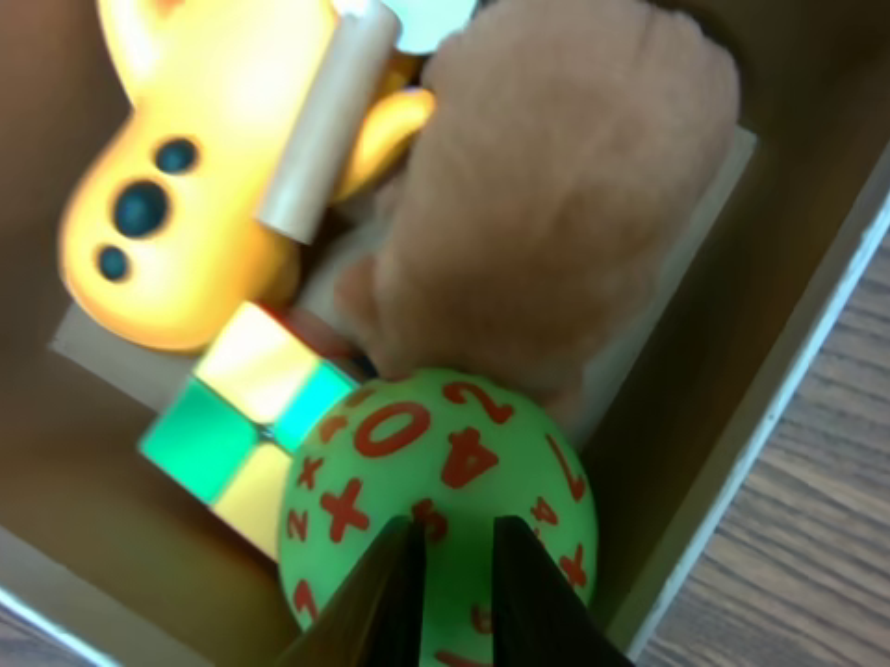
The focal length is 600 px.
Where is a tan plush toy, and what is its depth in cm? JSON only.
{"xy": [573, 141], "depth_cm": 11.2}
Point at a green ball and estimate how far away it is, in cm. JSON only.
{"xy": [438, 451], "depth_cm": 10.7}
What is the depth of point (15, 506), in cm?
12.6
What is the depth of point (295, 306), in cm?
19.3
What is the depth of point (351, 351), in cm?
17.0
